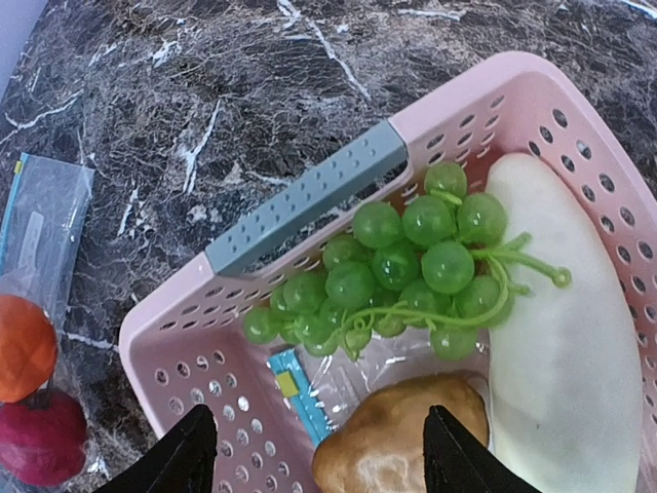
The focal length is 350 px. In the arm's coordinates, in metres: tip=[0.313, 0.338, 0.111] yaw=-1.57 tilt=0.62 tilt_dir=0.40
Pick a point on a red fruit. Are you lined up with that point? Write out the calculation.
Red fruit: pixel (42, 441)
Spot straight below the gripper: (365, 363)
Gap right in the image ~ -0.192 m
Gap up in the image ~ -0.065 m
Image right, in the arm's axes = (cos(yaw), sin(yaw)) = (cos(-1.57), sin(-1.57)) = (0.001, -1.000)
Image up, in the arm's axes = (-sin(yaw), cos(yaw)) = (1.000, 0.001)
Move = gap right * image right + gap up * image up = -0.192 * (0.001, -1.000) + (-0.065) * (1.000, 0.001) = (-0.065, 0.192) m
New position = tip + move = (0.313, 0.338) + (-0.065, 0.192) = (0.248, 0.530) m
Distance to move = sqrt((-0.065)**2 + 0.192**2) = 0.203 m
Lined up (within 0.02 m)? 0.203 >= 0.02, so no
